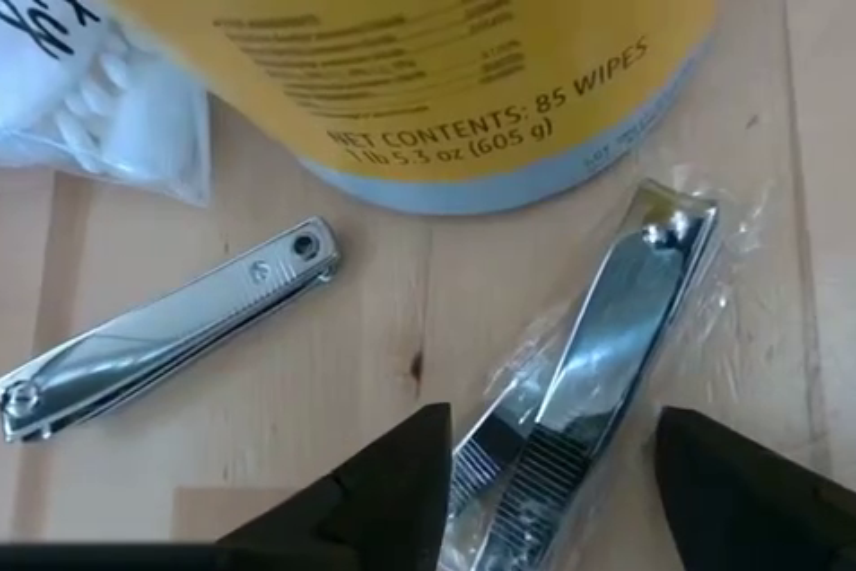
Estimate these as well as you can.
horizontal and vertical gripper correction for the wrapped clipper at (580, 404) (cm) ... 0.3 right, 0.9 up
